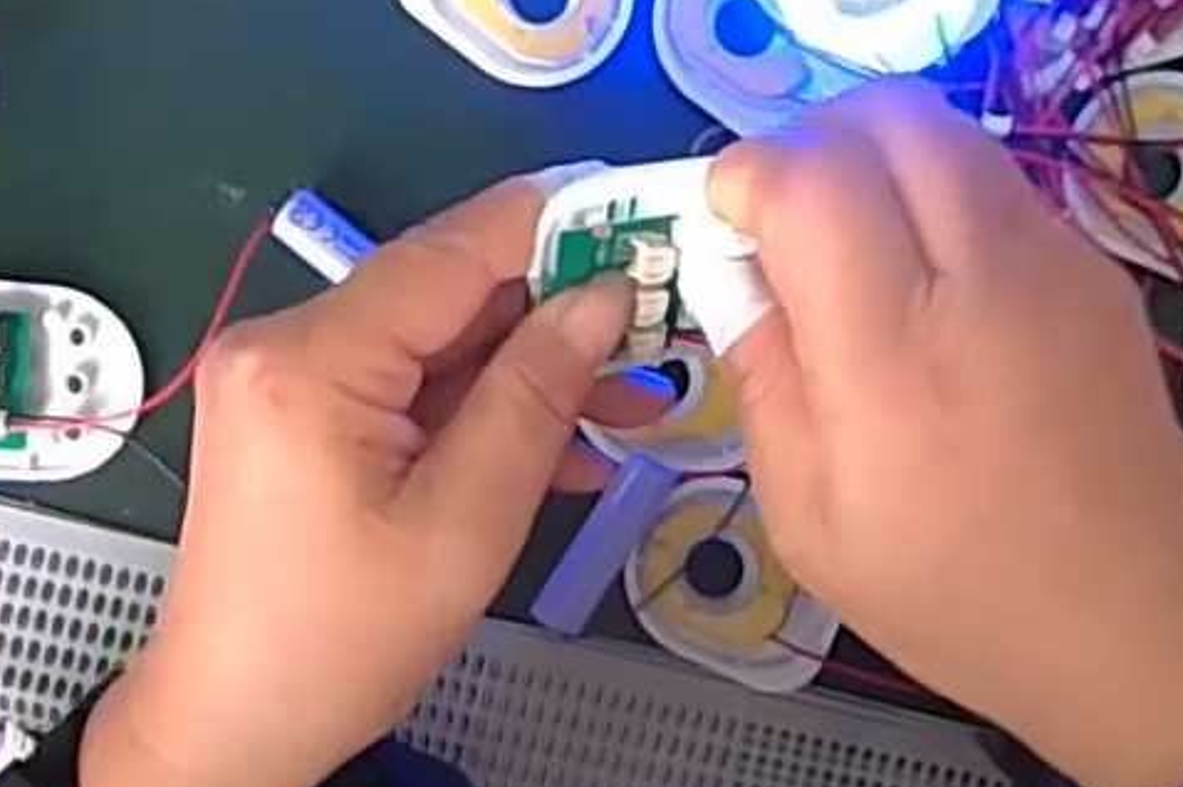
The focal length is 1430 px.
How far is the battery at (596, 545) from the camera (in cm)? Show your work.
Opposite edges: (655, 462), (551, 631)
True span ≈ 5.0 cm
Apparent span = sqrt((655 - 551)^2 + (631 - 462)^2) = 198 px
Depth = focal length * true span / apparent span = 1430 * 5.0 / 198 = 36.1 cm
